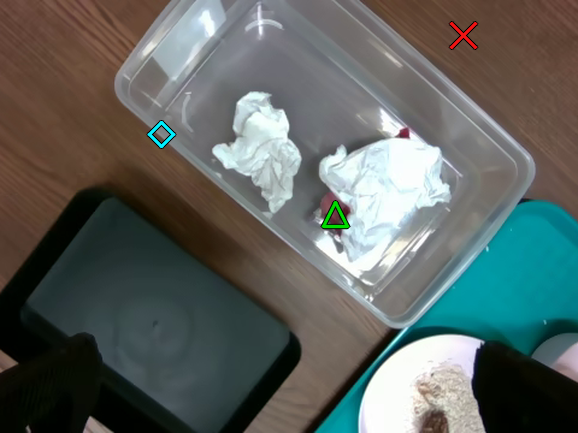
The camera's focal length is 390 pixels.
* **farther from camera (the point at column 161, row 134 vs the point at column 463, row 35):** the point at column 463, row 35
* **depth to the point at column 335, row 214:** 38 cm
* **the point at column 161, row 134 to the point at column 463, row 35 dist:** 34 cm
